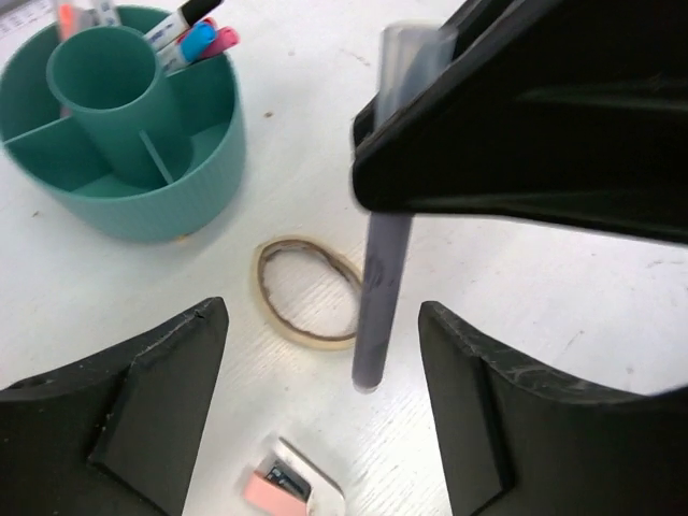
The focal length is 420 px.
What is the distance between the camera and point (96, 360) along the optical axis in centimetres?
9.0

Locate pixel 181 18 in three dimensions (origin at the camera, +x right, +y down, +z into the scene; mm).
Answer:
(-103, -161, 277)

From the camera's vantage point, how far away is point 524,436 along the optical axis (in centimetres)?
6.7

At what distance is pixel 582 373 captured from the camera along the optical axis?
33.8cm

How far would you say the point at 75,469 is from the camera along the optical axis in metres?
0.07

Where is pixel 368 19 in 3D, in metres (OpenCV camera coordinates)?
(0.033, -0.248, 0.429)

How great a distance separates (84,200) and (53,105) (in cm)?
10.6

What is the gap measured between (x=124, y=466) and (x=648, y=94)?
116mm

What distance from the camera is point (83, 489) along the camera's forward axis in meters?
0.07

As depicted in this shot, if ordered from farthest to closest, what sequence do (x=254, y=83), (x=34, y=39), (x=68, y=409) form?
(x=254, y=83), (x=34, y=39), (x=68, y=409)

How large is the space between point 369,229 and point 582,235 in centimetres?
34.2

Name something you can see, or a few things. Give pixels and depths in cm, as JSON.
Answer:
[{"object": "eraser", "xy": [277, 492], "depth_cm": 27.1}]

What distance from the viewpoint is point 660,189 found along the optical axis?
79 millimetres

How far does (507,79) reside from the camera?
7.0 centimetres

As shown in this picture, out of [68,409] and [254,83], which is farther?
[254,83]

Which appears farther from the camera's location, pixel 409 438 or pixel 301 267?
pixel 301 267

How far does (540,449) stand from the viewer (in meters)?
0.06

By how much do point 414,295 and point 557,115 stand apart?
27.8 cm
